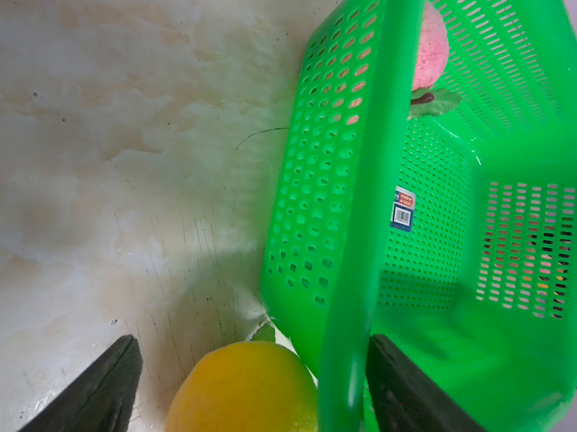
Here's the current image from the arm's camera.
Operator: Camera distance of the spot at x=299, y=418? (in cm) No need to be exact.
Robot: roughly 12 cm
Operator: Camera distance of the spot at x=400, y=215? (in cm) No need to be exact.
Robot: roughly 27 cm
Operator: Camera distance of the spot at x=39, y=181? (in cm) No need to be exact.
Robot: roughly 10 cm
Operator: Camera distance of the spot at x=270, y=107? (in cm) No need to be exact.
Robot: roughly 17 cm
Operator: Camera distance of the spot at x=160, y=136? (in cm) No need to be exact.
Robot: roughly 13 cm
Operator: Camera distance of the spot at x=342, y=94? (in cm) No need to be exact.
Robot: roughly 13 cm
